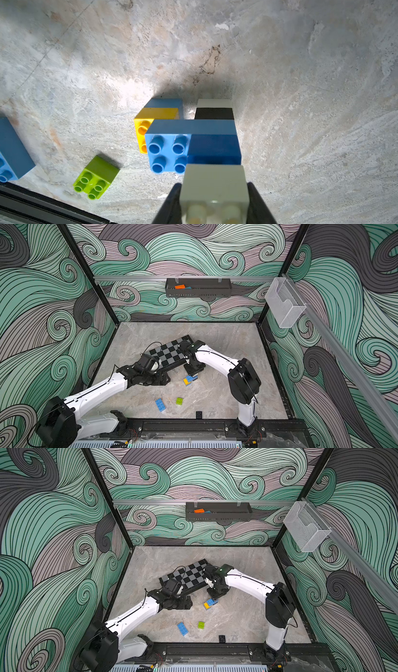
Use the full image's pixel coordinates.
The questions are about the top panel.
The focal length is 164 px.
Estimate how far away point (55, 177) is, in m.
0.207
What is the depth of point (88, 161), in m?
0.198
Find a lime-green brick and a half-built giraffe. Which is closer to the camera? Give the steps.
Lime-green brick: pixel (95, 178), depth ≈ 18.3 cm
Half-built giraffe: pixel (190, 140), depth ≈ 10.4 cm
Depths: 10.4 < 18.3
Answer: half-built giraffe
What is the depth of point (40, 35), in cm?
14.2
